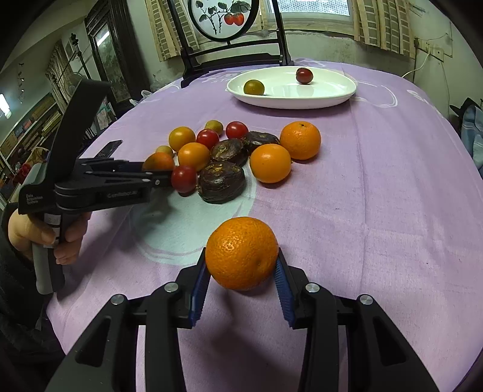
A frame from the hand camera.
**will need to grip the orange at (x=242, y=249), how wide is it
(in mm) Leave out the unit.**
42

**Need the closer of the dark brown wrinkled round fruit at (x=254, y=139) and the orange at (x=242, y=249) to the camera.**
orange

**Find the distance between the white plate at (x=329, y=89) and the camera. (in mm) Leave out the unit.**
295

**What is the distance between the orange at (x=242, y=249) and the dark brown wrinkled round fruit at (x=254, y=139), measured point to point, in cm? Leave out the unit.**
13.9

